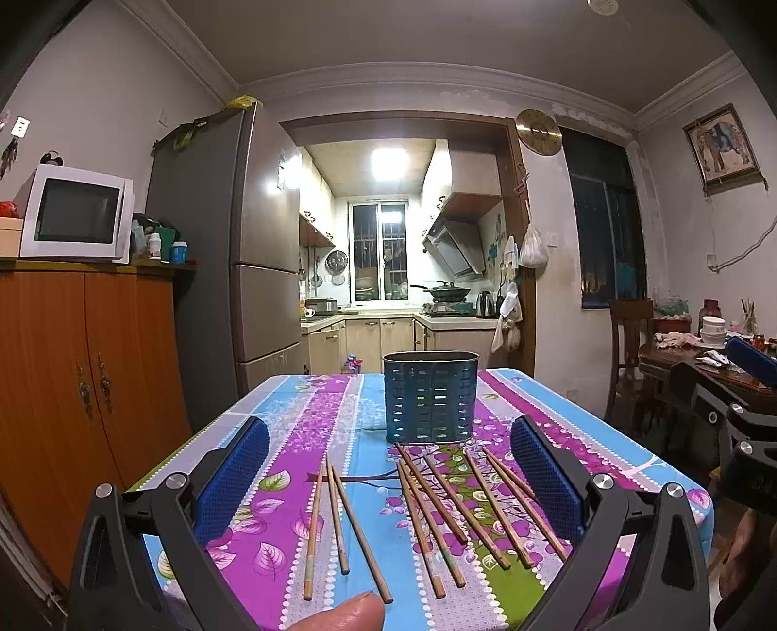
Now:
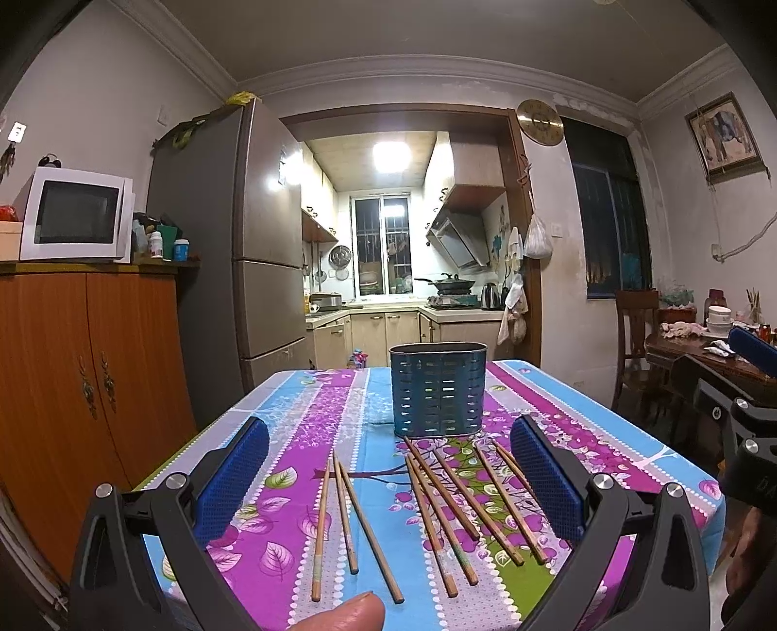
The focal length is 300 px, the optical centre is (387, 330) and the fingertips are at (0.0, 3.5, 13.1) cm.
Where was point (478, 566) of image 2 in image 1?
[465, 569]
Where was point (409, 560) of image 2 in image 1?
[399, 562]
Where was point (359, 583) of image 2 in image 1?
[349, 583]
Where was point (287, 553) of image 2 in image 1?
[280, 553]
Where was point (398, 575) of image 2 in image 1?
[388, 577]
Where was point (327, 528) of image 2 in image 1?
[319, 530]
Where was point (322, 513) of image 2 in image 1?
[315, 515]
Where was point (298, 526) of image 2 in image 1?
[291, 528]
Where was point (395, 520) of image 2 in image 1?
[386, 524]
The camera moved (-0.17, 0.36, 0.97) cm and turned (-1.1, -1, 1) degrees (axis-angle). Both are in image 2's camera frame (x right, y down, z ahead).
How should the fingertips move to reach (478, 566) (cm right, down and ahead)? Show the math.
Same point in image 1: (465, 569)
Lens distortion: too large to triangulate
Depth ≈ 19.1 cm
Right of the camera ≈ 7.9 cm
Down from the camera ≈ 20.6 cm
From the fingertips = (right, down, depth) - fingertips = (7.9, 20.6, 19.1) - (0.0, 3.5, 13.1) = (7.9, 17.1, 6.0) cm
Between the fingers? no
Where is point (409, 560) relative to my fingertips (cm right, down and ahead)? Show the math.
Same point in image 1: (399, 562)
Lens distortion: too large to triangulate
Depth ≈ 21.0 cm
Right of the camera ≈ 2.0 cm
Down from the camera ≈ 20.7 cm
From the fingertips = (right, down, depth) - fingertips = (2.0, 20.7, 21.0) - (0.0, 3.5, 13.1) = (2.0, 17.2, 7.9) cm
Between the fingers? no
